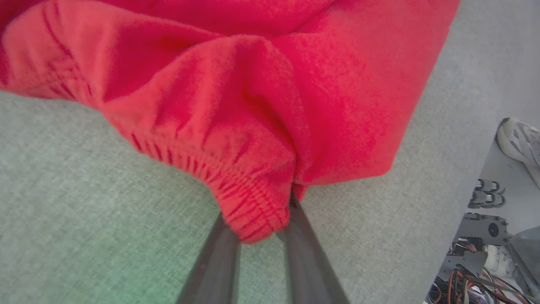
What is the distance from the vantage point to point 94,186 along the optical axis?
0.09 metres

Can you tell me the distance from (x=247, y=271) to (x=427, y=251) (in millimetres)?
109

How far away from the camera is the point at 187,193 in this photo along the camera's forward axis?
9.3 cm

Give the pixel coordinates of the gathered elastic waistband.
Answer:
(249,204)

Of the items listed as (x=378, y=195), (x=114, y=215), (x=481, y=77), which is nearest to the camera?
(x=114, y=215)

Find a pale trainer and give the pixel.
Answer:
(520,140)

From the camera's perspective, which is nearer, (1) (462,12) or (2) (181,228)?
(2) (181,228)

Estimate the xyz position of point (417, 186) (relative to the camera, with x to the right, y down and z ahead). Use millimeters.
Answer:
(89, 21, 124)

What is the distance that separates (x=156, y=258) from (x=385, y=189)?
120 mm

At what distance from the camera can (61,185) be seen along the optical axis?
83 millimetres

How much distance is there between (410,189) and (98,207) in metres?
0.16

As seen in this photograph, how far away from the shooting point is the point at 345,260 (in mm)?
107

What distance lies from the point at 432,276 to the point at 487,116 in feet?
0.40

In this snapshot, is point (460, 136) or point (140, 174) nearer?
point (140, 174)

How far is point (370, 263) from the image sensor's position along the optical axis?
111 mm

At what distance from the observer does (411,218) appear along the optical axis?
0.396 feet

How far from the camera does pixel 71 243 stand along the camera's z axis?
3.16 inches

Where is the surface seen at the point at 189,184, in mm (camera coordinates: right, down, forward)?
(-36, 15, 94)

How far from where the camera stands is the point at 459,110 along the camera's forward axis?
0.462ft
